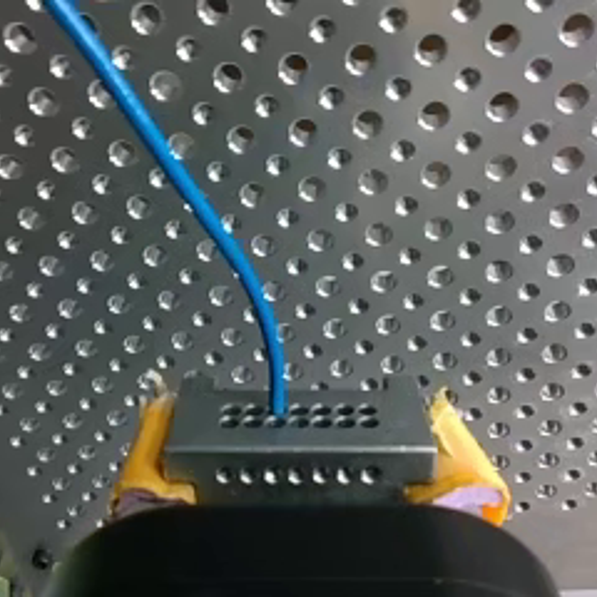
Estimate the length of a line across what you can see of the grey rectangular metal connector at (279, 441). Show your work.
Physical size: about 4.0 cm
Endpoints: (167, 441), (434, 441)
Size in the image = 434 - 167 = 267 px
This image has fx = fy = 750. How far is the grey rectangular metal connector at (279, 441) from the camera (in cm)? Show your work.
Distance = focal length * physical size / size in the image = 750 * 4.0 / 267 = 11.2 cm
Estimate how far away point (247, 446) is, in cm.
11.2
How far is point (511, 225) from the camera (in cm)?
25.2
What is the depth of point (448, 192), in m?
0.245
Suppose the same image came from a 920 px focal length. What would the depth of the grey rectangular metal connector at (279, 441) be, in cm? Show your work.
Distance = focal length * physical size / size in the image = 920 * 4.0 / 267 = 13.8 cm
